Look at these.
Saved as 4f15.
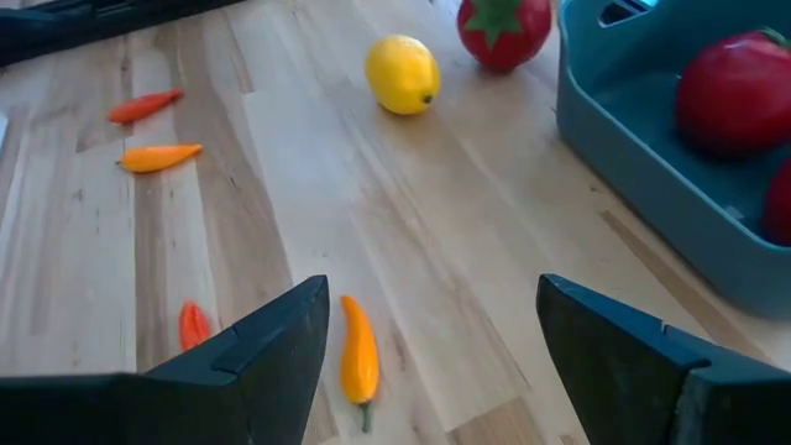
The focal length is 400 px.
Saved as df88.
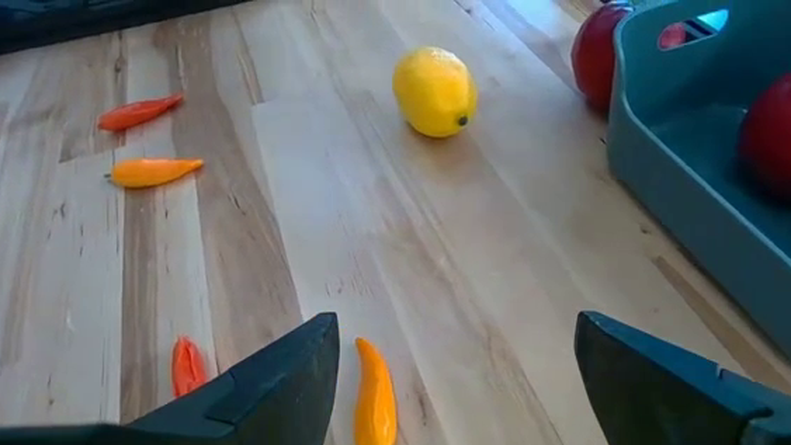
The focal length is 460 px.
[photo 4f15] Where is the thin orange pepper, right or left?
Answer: Left
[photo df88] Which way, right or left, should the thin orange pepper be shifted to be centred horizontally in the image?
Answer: Right
